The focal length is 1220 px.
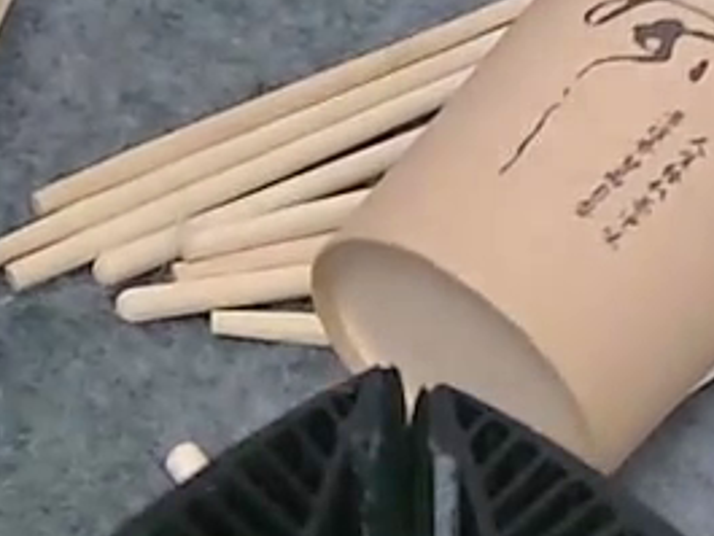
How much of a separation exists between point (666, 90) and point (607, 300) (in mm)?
33

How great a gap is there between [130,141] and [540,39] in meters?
0.07

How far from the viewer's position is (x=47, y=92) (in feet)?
0.70

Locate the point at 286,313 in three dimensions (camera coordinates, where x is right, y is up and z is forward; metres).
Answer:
(-0.011, -0.007, 0.202)

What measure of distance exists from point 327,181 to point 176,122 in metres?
0.03

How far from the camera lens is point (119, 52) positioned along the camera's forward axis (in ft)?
0.73

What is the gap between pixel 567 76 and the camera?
0.570ft

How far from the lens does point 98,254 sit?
7.80 inches

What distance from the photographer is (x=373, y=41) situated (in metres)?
0.24

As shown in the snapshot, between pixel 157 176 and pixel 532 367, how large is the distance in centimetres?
7.5

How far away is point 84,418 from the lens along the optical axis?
19.0cm

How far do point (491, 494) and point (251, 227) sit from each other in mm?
99

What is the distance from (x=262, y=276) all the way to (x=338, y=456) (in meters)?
0.09

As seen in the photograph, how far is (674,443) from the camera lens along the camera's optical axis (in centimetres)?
21.4

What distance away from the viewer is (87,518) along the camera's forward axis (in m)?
0.18

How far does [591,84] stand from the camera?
172 mm

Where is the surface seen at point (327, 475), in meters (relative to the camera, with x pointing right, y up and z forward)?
(-0.003, -0.018, 0.111)

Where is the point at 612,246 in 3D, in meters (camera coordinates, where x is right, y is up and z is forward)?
(0.034, 0.003, 0.162)
